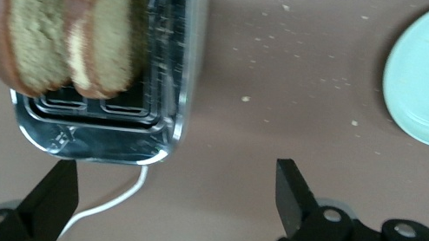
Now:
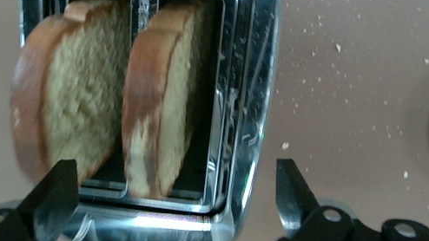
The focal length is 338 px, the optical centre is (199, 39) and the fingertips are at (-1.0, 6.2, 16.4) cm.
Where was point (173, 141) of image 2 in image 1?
[112, 54]
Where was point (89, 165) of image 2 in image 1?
[52, 78]
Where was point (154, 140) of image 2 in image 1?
[87, 38]
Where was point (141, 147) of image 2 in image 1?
[78, 45]
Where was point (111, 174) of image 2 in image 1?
[75, 93]
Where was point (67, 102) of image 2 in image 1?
[29, 20]
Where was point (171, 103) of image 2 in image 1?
[105, 18]
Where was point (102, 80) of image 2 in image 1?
[62, 13]
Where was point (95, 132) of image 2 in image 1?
[56, 54]
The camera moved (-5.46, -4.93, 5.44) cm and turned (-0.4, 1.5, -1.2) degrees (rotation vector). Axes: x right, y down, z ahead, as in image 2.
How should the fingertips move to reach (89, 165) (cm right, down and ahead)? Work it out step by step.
Match in image 1: (52, 78)
Lens distortion: small
With the camera's turn undone = (52, 78) rotated by (0.4, -1.5, 1.2) degrees = (41, 73)
Disparity in y = 73 - 165 = -92 px
Pixels from centre = 73 - 39 = 34 px
Depth = (focal length × move down - pixels from centre × move ahead) / disparity = (338 × (-4.93) - 34 × 5.44) / (-92) = (-1666.34 - 184.96) / (-92) = -1851.3 / (-92) = 20.1 cm
Right of the camera = (x - centre x) × depth / focal length = (89 - 199) × 20.1 / 338 = -6.5 cm
Down from the camera = (y - centre y) × depth / focal length = (165 - 39) × 20.1 / 338 = 7.5 cm
From the fingertips = (right, down, depth) - fingertips = (-6.5, 7.5, 20.1) - (-1.0, 6.2, 16.4) = (-5.5, 1.3, 3.7) cm
Between the fingers? no
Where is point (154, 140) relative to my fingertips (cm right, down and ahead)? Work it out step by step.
Match in image 1: (87, 38)
Lens distortion: small
With the camera's turn undone = (87, 38) rotated by (0.4, -1.5, 1.2) degrees = (77, 33)
Disparity in y = 33 - 140 = -107 px
Pixels from centre = 33 - 39 = -6 px
Depth = (focal length × move down - pixels from centre × move ahead) / disparity = (338 × (-4.93) - (-6) × 5.44) / (-107) = (-1666.34 - (-32.64)) / (-107) = -1633.7 / (-107) = 15.3 cm
Right of the camera = (x - centre x) × depth / focal length = (154 - 199) × 15.3 / 338 = -2.0 cm
Down from the camera = (y - centre y) × depth / focal length = (140 - 39) × 15.3 / 338 = 4.6 cm
From the fingertips = (right, down, depth) - fingertips = (-2.0, 4.6, 15.3) - (-1.0, 6.2, 16.4) = (-1.0, -1.6, -1.1) cm
Between the fingers? maybe
